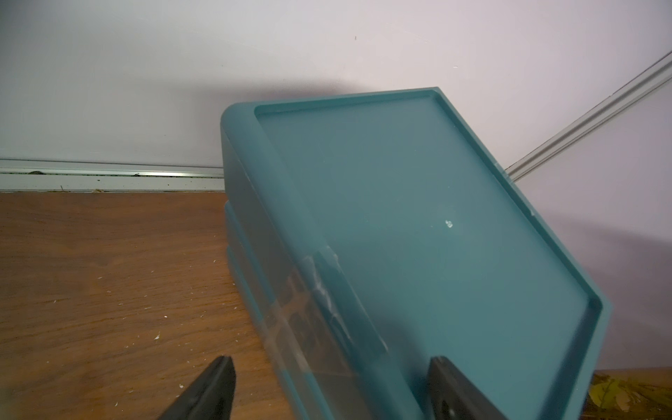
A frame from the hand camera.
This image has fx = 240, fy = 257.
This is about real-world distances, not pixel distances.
Measured point to point, the point at (498,257) and the point at (376,235) are 87 mm apart.
A string stretched from the point at (323,366) to the point at (579,32) would measure 468 mm.
Relative to the camera, the point at (587,64) sits at a depth of 350 mm.
Straight-line distance, the point at (587,64) to the point at (569,388): 457 mm.
Along the camera's viewing axis, the point at (498,257) is 147 mm out.
In camera coordinates, the point at (579,32) has a depth of 300 mm.
The distance between the lens and the point at (569,388) is 117 mm.
